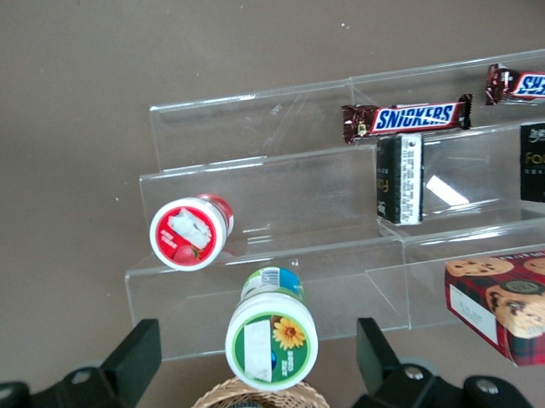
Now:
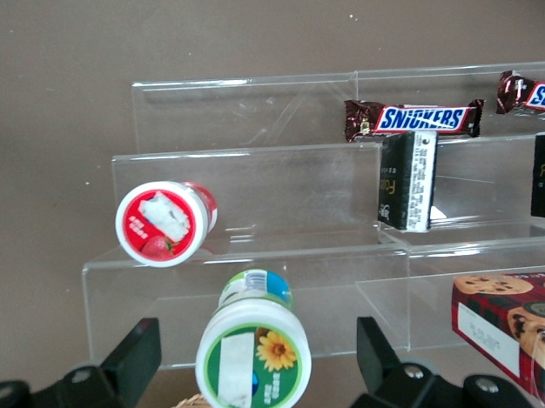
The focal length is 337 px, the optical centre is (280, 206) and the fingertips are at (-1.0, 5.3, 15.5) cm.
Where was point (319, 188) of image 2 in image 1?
[322, 190]
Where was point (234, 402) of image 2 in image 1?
[258, 375]
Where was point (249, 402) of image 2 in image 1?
[270, 375]
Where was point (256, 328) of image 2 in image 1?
[271, 316]
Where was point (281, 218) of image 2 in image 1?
[291, 219]
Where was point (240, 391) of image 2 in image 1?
[262, 367]
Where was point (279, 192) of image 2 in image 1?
[287, 196]
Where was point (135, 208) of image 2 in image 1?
[165, 223]
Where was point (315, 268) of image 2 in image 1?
[321, 262]
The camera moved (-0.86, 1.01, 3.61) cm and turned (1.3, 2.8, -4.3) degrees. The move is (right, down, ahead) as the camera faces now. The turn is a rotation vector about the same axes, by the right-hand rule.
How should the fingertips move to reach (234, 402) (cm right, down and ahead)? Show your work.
In image 1: (258, 375)
Lens distortion: small
Corrected for the turn = (258, 375) rotated by (-1.3, -2.8, 4.3) degrees = (228, 383)
Disparity in y = 383 - 402 = -19 px
Pixels from centre = 383 - 206 = 177 px
Depth = (focal length · move down - pixels from centre · move ahead) / disparity = (337 · 1.01 - 177 · 3.61) / (-19) = (340.37 - 638.97) / (-19) = -298.6 / (-19) = 15.7 cm
Right of the camera = (x - centre x) · depth / focal length = (234 - 280) · 15.7 / 337 = -2.1 cm
Down from the camera = (y - centre y) · depth / focal length = (402 - 206) · 15.7 / 337 = 9.1 cm
Offset = (right, down, depth) - fingertips = (-2.1, 9.1, 15.7) - (-1.0, 5.3, 15.5) = (-1.1, 3.8, 0.2) cm
Is that point where the fingertips would close? no
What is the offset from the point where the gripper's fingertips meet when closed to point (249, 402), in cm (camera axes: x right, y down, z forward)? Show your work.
In image 1: (270, 375)
Lens distortion: small
Corrected for the turn = (270, 375) rotated by (-1.3, -2.8, 4.3) degrees = (240, 383)
Disparity in y = 383 - 402 = -19 px
Pixels from centre = 383 - 206 = 177 px
Depth = (focal length · move down - pixels from centre · move ahead) / disparity = (337 · 1.01 - 177 · 3.61) / (-19) = (340.37 - 638.97) / (-19) = -298.6 / (-19) = 15.7 cm
Right of the camera = (x - centre x) · depth / focal length = (249 - 280) · 15.7 / 337 = -1.4 cm
Down from the camera = (y - centre y) · depth / focal length = (402 - 206) · 15.7 / 337 = 9.1 cm
Offset = (right, down, depth) - fingertips = (-1.4, 9.1, 15.7) - (-1.0, 5.3, 15.5) = (-0.4, 3.8, 0.2) cm
Is that point where the fingertips would close? no
